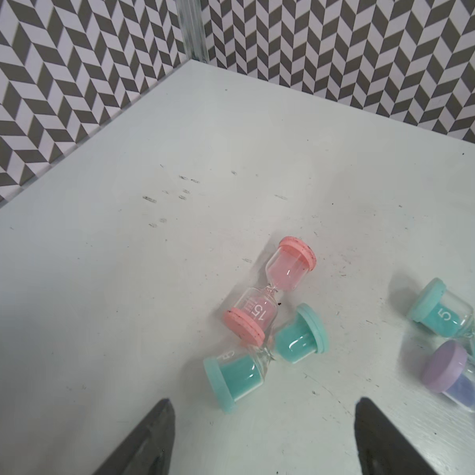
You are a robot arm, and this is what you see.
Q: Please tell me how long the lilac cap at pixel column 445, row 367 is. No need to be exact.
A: 4cm.
